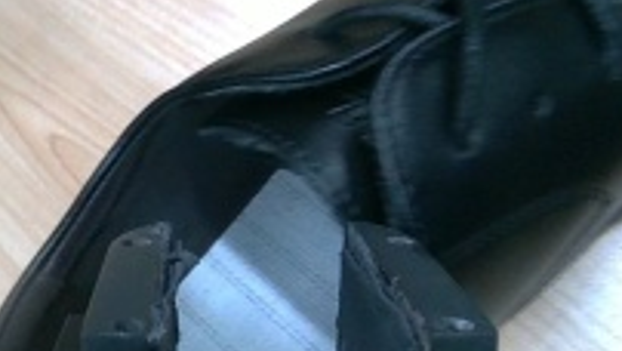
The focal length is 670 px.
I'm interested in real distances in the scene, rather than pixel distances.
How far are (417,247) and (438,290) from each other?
13 millimetres

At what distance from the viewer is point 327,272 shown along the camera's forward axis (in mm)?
214

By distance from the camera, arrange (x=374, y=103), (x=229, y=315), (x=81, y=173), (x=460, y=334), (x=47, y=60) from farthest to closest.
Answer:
1. (x=47, y=60)
2. (x=81, y=173)
3. (x=229, y=315)
4. (x=374, y=103)
5. (x=460, y=334)

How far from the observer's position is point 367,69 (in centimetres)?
13.7

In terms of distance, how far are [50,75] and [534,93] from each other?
0.200 meters

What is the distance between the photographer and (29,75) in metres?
0.273

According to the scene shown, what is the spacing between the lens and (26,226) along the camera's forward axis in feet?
0.822

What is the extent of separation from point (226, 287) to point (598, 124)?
0.402 feet

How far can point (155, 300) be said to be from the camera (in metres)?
0.078

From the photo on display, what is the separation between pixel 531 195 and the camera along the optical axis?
141 mm

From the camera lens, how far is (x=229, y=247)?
225 mm

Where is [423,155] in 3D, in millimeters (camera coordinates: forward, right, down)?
(127, 20, -3)

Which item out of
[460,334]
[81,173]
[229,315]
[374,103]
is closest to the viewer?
[460,334]

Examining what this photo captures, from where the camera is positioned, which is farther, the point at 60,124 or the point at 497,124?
the point at 60,124

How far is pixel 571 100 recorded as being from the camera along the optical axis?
144mm

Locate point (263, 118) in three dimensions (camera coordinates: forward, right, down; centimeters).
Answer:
(13.3, -1.0, -1.1)

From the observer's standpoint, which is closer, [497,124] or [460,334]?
[460,334]

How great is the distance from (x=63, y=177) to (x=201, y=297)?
0.259 feet

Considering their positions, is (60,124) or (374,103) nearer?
(374,103)

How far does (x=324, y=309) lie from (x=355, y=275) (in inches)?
4.61

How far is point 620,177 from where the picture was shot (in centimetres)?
15.4

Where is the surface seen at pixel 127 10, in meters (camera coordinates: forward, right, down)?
(0.269, -0.074, -0.067)
